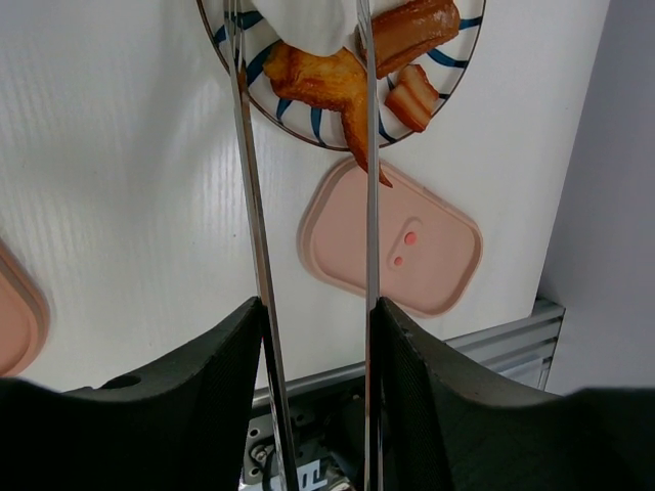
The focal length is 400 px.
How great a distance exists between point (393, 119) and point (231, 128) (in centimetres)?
11.2

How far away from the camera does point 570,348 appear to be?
0.500 metres

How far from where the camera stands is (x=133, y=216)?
0.235m

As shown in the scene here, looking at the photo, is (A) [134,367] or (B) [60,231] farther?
(A) [134,367]

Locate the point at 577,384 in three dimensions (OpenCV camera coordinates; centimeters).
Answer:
(31.4, 16.9, 49.7)

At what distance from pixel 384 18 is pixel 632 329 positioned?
1.364ft

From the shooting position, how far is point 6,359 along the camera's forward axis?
0.726 ft

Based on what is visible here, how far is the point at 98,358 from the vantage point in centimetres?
25.2

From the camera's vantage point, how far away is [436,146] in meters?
0.322

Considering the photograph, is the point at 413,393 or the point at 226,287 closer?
the point at 413,393

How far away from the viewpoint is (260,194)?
0.875 feet

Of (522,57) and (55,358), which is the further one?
(522,57)

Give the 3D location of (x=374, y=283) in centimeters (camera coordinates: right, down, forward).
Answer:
(3.9, 2.9, 33.3)

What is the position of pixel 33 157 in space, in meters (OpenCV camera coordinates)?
(-0.151, -0.047, 0.203)

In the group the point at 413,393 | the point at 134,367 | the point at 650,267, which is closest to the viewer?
the point at 413,393

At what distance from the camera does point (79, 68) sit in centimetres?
20.0

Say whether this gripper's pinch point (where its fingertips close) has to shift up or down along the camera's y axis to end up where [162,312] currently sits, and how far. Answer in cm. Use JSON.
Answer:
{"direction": "down", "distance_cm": 2.1}

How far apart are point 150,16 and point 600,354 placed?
1.797ft

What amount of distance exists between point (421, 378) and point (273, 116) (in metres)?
0.199

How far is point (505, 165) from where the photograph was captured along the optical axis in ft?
1.204

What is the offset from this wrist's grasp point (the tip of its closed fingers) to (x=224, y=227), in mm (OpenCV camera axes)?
(-64, -34, 114)

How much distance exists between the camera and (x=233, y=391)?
3.91 inches

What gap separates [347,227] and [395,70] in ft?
0.372

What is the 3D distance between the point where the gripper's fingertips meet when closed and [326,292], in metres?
0.170

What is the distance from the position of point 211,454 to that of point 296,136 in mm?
202

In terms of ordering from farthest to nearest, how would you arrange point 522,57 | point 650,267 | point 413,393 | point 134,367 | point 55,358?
point 650,267 > point 522,57 > point 134,367 > point 55,358 > point 413,393

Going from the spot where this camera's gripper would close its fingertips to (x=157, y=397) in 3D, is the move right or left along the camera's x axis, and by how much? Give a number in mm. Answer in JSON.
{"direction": "left", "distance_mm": 22}
